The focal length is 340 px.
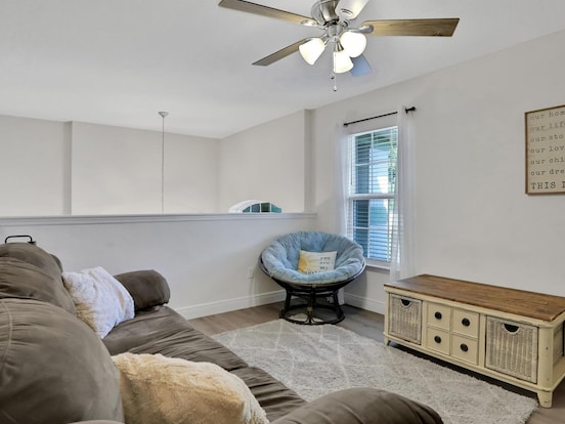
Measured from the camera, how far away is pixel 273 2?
2.08 m

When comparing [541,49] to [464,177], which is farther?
[464,177]

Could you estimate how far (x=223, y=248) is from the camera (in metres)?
3.76

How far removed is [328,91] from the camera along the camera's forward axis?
147 inches

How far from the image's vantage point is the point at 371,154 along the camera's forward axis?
12.4ft

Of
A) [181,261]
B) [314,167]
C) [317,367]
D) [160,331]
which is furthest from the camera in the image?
[314,167]

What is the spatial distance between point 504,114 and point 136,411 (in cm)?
306

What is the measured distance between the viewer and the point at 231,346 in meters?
2.79

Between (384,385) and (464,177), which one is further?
(464,177)

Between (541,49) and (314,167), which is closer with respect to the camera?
(541,49)

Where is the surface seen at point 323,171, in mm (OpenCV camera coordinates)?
(523, -505, 4282)

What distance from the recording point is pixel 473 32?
94.3 inches

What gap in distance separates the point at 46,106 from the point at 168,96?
159 centimetres

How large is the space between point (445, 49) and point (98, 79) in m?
3.19

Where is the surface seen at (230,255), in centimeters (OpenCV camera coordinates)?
(-56, 48, 381)

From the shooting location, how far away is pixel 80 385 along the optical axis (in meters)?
0.62

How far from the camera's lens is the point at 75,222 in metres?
2.98

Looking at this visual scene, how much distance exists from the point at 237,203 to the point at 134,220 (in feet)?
8.84

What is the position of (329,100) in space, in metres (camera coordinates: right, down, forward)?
(0.56, -1.32, 4.08)

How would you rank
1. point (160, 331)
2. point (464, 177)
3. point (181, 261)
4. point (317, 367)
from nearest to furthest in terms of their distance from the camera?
point (160, 331), point (317, 367), point (464, 177), point (181, 261)

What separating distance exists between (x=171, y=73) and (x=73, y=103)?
176 cm

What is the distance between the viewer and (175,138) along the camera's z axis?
5.99 meters

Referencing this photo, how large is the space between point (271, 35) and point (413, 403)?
7.99 ft
